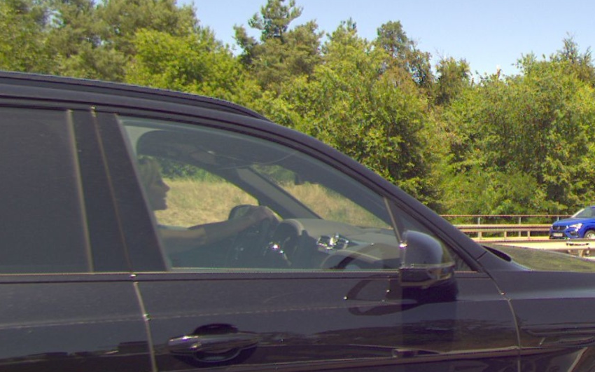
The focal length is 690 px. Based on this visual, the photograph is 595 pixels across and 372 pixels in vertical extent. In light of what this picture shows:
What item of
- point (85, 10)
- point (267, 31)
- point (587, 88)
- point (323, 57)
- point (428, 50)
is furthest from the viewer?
point (428, 50)

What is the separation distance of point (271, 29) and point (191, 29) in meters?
9.35

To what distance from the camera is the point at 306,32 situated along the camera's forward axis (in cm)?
4723

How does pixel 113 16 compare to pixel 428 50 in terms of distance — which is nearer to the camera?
pixel 113 16

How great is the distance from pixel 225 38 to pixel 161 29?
368cm

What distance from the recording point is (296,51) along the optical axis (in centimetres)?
4552

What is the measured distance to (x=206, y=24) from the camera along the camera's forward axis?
51016mm

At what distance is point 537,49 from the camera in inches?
2020

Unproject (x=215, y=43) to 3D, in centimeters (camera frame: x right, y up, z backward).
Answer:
(-470, 841, -4428)

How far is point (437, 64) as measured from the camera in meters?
75.4

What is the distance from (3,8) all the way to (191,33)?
30.5 ft

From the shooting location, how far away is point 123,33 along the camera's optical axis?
47584 millimetres

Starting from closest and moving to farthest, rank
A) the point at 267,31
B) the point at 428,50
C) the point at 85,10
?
the point at 85,10 → the point at 267,31 → the point at 428,50

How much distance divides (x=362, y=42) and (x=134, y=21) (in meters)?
15.1

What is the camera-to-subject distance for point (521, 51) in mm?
56195

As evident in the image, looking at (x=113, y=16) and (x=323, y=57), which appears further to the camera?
(x=113, y=16)

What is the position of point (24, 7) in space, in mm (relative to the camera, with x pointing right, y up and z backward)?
(-15874, 10302, -45857)

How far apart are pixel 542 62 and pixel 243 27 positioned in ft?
74.6

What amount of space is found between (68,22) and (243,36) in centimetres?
1153

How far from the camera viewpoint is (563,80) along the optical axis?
170ft

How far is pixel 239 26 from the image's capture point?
2009 inches

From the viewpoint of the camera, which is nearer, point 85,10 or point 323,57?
point 323,57

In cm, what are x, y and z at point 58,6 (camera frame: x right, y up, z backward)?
(-1420, 1059, -4651)
